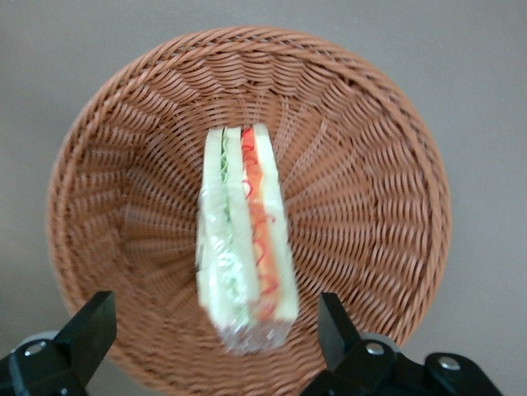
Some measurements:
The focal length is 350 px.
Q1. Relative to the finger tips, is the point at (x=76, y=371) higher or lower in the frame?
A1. Lower.

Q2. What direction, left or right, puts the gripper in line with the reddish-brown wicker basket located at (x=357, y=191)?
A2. Right.

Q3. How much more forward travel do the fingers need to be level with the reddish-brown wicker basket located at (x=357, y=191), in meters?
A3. 0.128 m.

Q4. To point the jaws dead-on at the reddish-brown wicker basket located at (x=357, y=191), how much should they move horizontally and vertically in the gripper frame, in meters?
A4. 0.106 m to the right, 0.028 m up.

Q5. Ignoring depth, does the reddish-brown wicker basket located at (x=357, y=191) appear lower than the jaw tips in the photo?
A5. No.

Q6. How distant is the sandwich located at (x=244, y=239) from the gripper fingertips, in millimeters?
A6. 45 mm.

